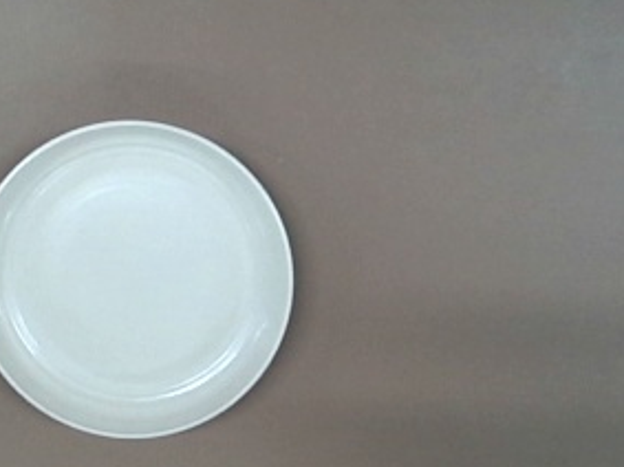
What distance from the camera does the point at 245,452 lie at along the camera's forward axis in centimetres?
56.7

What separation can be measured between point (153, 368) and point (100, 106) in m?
0.17

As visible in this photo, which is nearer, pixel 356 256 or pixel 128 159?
pixel 128 159

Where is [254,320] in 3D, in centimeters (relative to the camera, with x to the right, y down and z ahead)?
(-3.7, 5.5, 53.9)

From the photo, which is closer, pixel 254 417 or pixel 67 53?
pixel 67 53

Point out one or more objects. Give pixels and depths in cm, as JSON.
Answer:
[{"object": "beige plate", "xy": [131, 280], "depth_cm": 53.3}]

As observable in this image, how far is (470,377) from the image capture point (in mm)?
578

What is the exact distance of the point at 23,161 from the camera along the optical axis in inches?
19.90

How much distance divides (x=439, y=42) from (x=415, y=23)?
0.065ft

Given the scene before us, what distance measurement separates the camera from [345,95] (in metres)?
0.55

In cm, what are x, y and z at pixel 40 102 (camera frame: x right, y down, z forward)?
(-17.1, -8.3, 52.2)

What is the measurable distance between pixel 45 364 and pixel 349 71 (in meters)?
0.27

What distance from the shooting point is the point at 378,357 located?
56.9cm

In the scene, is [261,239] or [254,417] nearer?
[261,239]

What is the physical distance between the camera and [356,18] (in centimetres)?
54.0

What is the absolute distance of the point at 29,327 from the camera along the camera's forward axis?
0.53 meters

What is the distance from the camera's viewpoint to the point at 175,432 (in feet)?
1.77

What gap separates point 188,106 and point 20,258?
0.14 m
